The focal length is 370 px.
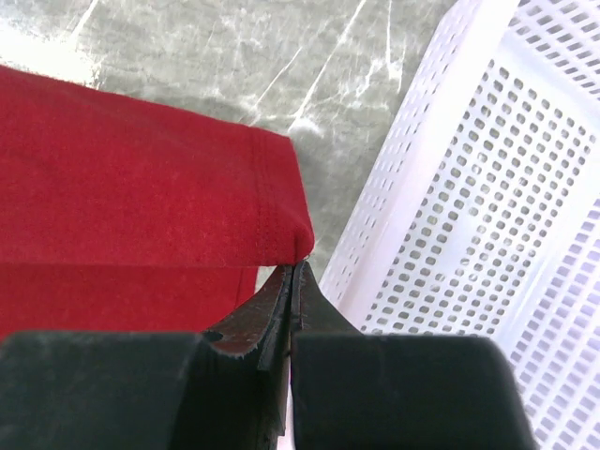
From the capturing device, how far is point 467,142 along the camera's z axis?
270mm

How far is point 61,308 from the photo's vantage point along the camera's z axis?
210 mm

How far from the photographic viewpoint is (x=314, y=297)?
0.337ft

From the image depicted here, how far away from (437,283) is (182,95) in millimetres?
229

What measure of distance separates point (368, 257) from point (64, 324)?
185mm

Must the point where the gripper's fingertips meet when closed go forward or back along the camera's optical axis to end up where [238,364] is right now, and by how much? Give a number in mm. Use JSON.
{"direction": "back", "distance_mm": 103}

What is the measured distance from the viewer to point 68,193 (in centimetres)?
15.5

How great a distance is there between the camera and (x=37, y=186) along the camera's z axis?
0.506 feet

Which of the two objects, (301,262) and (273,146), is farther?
(273,146)

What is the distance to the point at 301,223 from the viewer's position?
159mm

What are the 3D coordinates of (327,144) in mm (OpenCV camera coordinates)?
(13, -50, 238)

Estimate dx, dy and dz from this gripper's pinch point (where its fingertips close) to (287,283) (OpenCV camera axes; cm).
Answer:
(-0.1, 0.1, -3.2)

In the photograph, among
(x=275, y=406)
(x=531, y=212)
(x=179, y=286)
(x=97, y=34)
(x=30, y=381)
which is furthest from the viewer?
(x=531, y=212)

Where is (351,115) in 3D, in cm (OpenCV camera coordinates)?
(2.8, -6.9, 23.8)

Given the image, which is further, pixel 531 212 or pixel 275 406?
pixel 531 212

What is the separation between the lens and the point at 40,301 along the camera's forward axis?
8.09 inches

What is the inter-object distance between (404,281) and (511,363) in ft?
0.455

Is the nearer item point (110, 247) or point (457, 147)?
point (110, 247)

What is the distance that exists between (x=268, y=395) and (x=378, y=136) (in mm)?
213

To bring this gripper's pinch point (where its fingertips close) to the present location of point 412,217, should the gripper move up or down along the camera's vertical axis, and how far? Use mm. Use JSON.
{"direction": "up", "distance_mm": 21}

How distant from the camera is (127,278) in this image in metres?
0.221

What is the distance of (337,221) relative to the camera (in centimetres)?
25.5

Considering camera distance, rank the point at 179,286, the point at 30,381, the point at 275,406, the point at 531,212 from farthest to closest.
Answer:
the point at 531,212
the point at 179,286
the point at 275,406
the point at 30,381

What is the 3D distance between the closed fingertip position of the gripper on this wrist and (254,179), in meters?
0.050

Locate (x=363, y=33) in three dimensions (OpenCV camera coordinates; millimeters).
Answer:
(34, -117, 226)

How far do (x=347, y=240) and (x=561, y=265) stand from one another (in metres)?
0.205

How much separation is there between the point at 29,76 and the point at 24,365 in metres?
0.195
